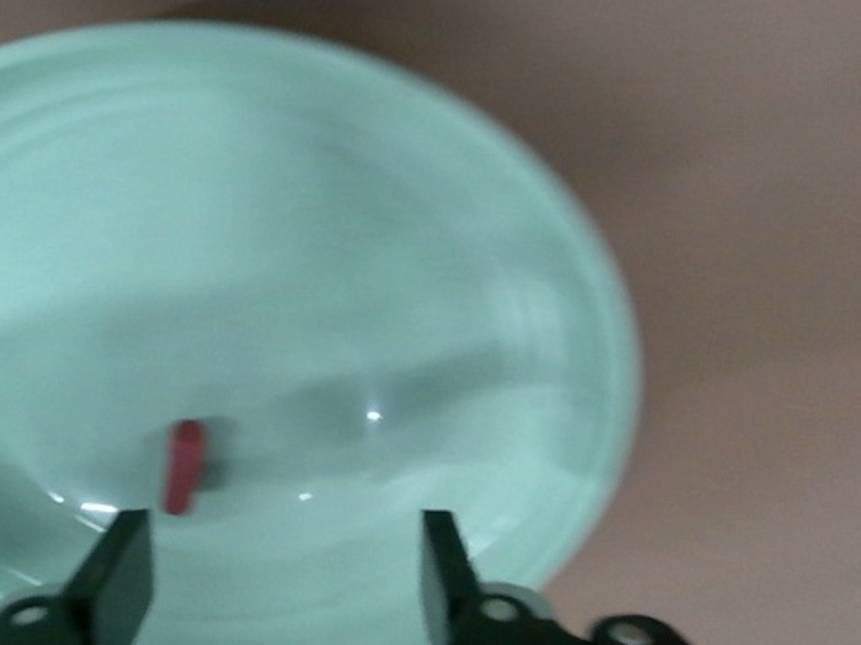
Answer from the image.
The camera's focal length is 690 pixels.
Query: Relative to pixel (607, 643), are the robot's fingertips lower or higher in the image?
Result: higher
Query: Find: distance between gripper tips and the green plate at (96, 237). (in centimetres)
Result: 8.4
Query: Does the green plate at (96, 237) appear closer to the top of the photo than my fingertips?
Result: yes
